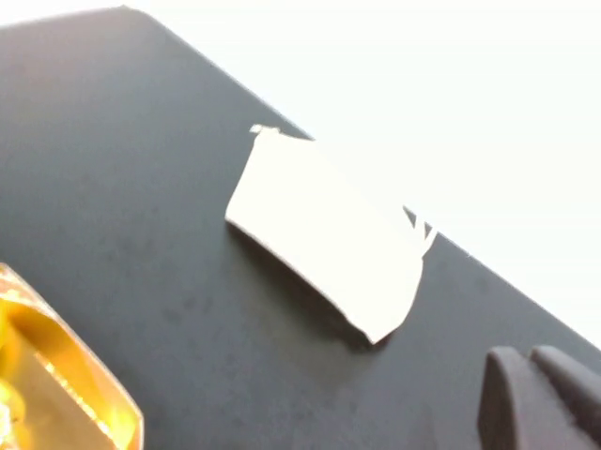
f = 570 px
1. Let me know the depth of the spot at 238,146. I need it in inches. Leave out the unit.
26
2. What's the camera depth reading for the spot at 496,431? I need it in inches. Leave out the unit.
4
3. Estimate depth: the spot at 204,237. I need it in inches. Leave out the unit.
22
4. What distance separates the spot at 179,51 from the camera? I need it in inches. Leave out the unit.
31
